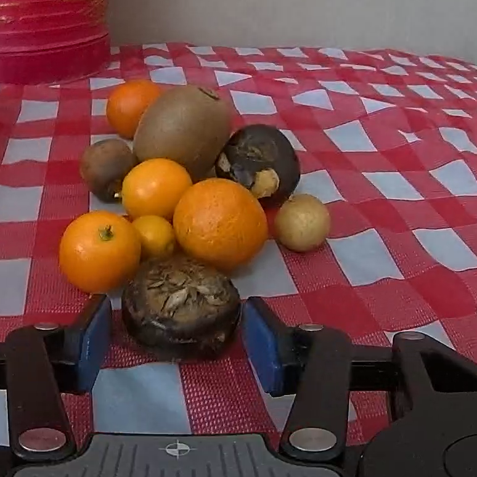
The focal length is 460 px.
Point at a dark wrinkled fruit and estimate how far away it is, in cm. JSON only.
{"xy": [179, 308], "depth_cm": 14.3}
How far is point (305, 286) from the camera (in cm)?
18.4
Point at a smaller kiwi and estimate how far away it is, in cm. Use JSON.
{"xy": [108, 161], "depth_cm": 22.2}
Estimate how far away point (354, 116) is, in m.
0.337
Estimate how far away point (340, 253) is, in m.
0.202
